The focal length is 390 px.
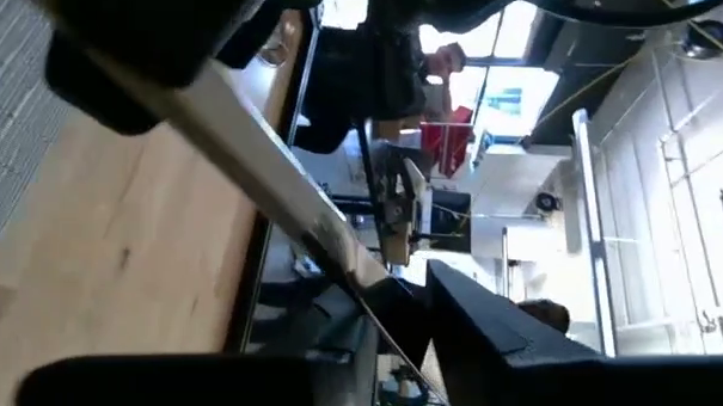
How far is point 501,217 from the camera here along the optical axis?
4164 mm

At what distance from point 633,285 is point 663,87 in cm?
171.3

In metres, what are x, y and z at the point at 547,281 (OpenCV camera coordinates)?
(1.940, 0.815, 3.992)

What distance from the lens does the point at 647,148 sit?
3333 millimetres

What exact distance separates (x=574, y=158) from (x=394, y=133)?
3.220 metres

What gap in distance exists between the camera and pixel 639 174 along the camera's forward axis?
3.404 metres

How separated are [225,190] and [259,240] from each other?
0.344 ft

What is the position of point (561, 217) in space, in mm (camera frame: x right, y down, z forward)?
(2088, 158, 4021)

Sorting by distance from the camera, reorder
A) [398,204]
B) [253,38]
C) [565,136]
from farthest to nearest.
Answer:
[565,136], [398,204], [253,38]

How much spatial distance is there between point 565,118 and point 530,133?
0.354m

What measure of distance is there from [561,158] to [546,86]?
0.828 meters

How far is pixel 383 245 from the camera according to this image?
6.307ft

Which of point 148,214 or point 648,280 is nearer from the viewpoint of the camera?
point 148,214

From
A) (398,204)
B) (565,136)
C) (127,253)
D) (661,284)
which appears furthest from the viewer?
(565,136)

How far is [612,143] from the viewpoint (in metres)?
3.725

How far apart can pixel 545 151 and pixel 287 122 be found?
154.69 inches

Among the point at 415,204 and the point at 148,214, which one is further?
the point at 415,204

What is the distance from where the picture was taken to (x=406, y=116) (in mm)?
1294

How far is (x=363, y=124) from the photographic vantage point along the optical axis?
1241mm

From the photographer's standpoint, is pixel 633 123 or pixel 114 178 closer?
pixel 114 178

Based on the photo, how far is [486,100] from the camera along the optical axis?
361.5 cm

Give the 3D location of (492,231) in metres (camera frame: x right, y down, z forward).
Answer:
(1.413, 0.303, 4.149)

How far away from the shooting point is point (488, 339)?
64mm
